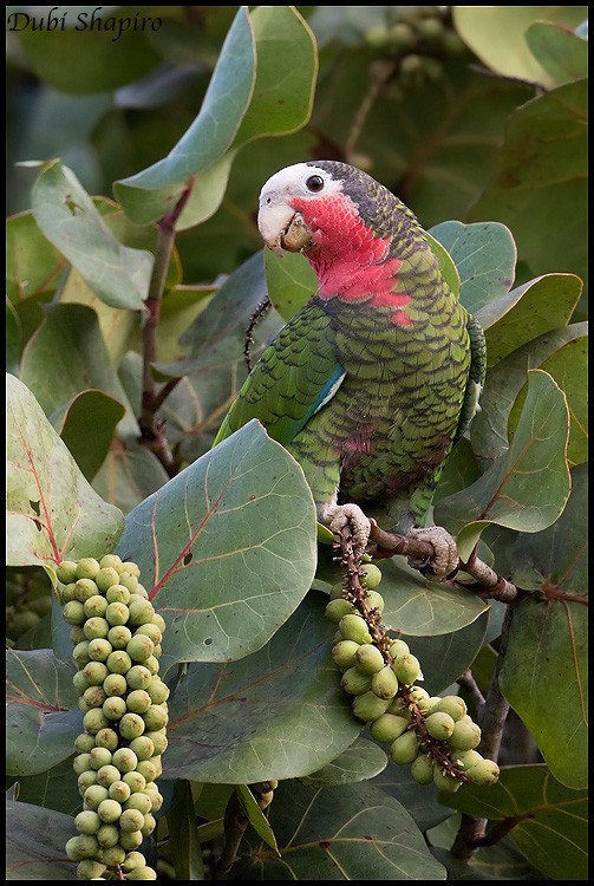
<question>Could you check which is nearer to the camera, the cuban parrot at (364, 356) or the cluster of green berries at (404, 701)?</question>
<answer>cluster of green berries</answer>
<question>The cluster of green berries at (404, 701) to the thin twig at (151, 337), how far? (Unit: centimeters)</question>
<answer>32.2</answer>
<question>Along the viewing direction, how far away is the thin twig at (151, 337)? (Unit: centimeters)</question>
<answer>92.0</answer>
<question>Could you work out the distance between the cuban parrot at (364, 356) and point (228, 604)? (Unit: centimeters)</question>
<answer>19.4</answer>
<question>depth of point (275, 734)
(Unit: centimeters)</question>
<answer>67.1</answer>
<question>Say how far point (513, 214) is from point (275, 734). (Unit: centimeters)</question>
<answer>49.2</answer>
